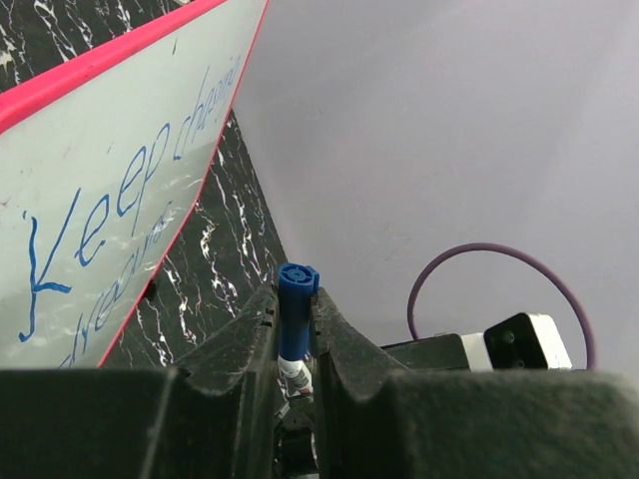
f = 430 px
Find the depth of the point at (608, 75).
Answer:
About 0.648 m.
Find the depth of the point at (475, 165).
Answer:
About 0.724 m.
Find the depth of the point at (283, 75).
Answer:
About 0.810 m.
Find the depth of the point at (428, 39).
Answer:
About 0.724 m.
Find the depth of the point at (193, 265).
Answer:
About 0.558 m.
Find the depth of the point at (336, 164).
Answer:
About 0.799 m.
